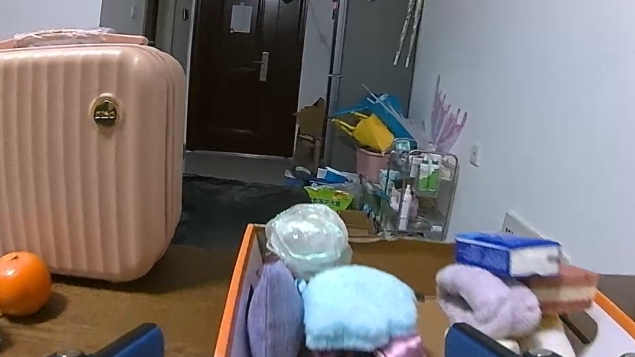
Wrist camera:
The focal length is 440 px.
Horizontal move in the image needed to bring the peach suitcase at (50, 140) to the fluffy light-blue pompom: right.
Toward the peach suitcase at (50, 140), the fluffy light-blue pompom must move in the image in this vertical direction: up.
